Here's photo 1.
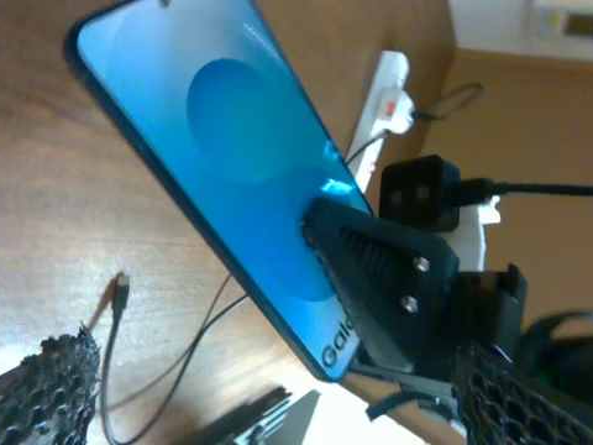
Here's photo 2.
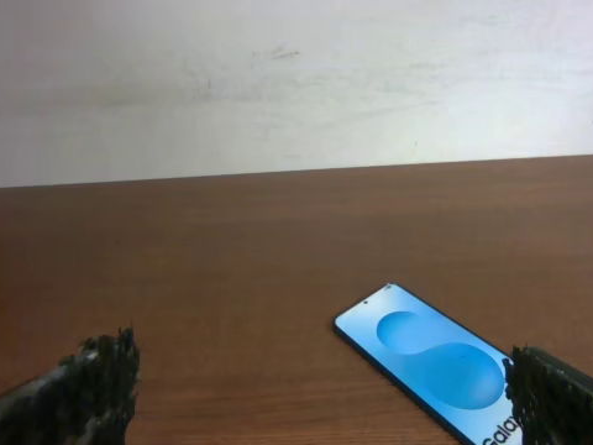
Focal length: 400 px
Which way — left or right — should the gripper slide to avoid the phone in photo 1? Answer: right
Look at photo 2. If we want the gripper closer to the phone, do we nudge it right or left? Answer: right
